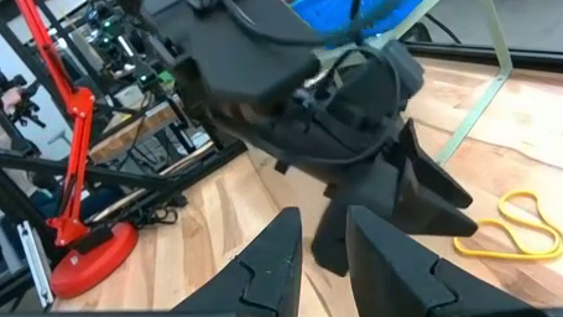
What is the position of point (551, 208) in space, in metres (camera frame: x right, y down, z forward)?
(0.228, 0.042, 0.330)

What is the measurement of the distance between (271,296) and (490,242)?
0.33 metres

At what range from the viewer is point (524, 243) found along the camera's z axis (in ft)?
1.03

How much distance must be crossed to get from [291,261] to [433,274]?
0.083 feet

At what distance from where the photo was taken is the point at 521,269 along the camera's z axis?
29.5 cm

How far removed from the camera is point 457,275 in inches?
2.67

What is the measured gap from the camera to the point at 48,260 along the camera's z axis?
27.79 inches

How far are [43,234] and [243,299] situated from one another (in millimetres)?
763

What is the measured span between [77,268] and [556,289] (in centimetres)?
67.1

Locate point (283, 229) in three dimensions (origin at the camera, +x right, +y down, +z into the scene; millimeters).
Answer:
(1, 16, 89)

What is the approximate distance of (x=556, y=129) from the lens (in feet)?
1.34

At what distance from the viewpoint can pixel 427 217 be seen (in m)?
0.29

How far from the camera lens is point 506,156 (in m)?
0.41

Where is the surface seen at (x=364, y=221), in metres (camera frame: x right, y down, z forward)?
(0.020, 0.015, 0.095)

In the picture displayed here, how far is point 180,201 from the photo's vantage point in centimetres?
76.0

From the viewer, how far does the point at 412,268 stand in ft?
0.23

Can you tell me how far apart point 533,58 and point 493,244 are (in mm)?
315
